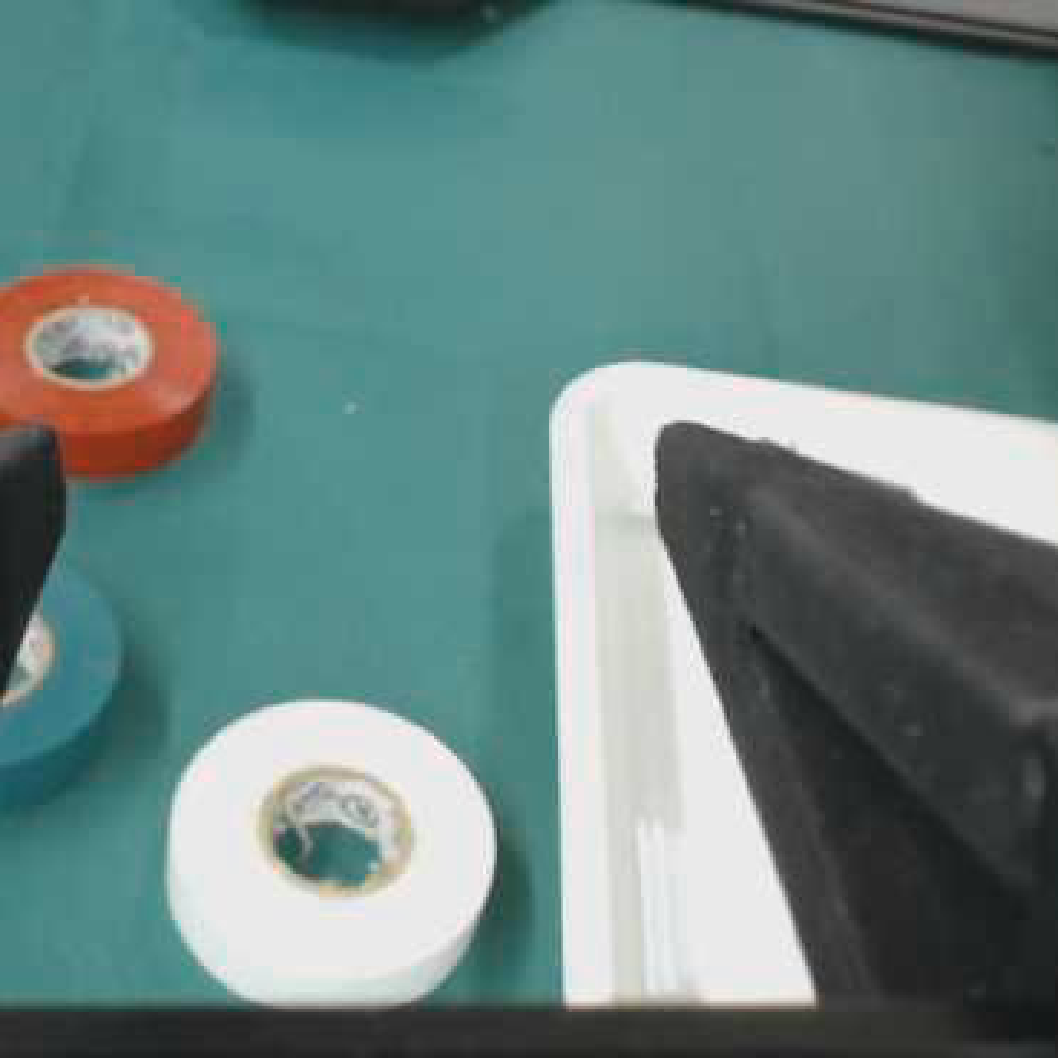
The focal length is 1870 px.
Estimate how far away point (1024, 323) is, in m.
0.635
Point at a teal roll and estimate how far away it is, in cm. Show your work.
Pixel: (61, 682)
Edge pixels: (19, 807), (94, 589)
Span in the image = sqrt((94 - 19)^2 + (807 - 589)^2) = 231 px
True span ≈ 5.8 cm
Depth = focal length * true span / span in the image = 1870 * 5.8 / 231 = 47.0 cm
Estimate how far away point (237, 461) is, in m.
0.529
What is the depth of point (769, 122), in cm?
70.8
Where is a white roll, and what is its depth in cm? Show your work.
Pixel: (332, 835)
Edge pixels: (168, 853), (495, 853)
Span in the image = 495 - 168 = 327 px
True span ≈ 7.0 cm
Depth = focal length * true span / span in the image = 1870 * 7.0 / 327 = 40.0 cm
